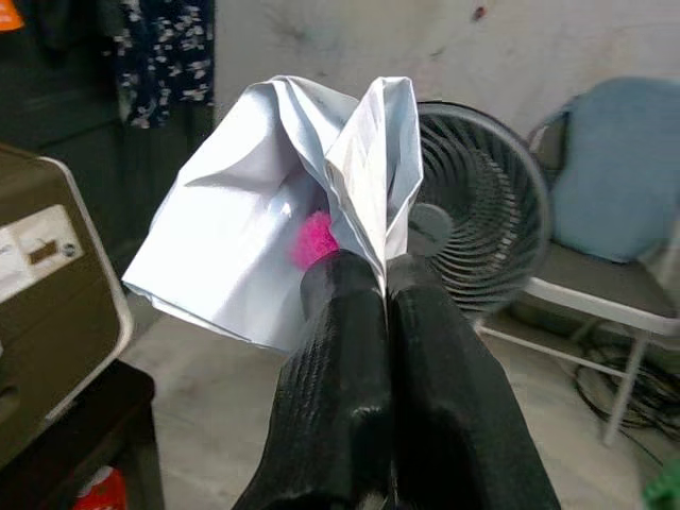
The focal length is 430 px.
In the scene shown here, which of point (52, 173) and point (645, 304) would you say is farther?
point (645, 304)

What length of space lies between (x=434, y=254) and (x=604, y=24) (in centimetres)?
91.6

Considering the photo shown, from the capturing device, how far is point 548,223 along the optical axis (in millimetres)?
450

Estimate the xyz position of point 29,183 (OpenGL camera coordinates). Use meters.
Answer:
(-0.258, 0.057, -0.362)

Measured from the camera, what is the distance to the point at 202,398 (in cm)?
97.9

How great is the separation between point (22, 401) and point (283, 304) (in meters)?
0.365

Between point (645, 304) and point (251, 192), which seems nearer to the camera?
point (251, 192)

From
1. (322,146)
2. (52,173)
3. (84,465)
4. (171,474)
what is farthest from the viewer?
(171,474)

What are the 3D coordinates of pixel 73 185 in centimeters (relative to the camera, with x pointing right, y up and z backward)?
(-24.3, 6.1, -39.9)

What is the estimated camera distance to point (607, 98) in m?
1.016

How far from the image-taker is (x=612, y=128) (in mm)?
1009

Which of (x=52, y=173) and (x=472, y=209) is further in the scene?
(x=472, y=209)

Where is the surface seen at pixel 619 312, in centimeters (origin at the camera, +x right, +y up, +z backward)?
(59.5, -12.9, -90.8)

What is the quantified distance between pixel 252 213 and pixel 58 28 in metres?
0.894

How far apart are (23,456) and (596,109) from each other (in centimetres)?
122.3

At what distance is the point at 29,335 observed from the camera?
0.360 m

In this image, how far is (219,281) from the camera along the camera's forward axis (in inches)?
4.21

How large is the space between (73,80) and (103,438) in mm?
702

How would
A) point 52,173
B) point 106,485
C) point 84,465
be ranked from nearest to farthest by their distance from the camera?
point 52,173, point 84,465, point 106,485

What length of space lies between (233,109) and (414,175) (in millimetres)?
50

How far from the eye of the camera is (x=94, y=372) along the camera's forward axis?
17.07 inches

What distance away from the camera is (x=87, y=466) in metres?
0.467

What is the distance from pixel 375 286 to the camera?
3.14 inches
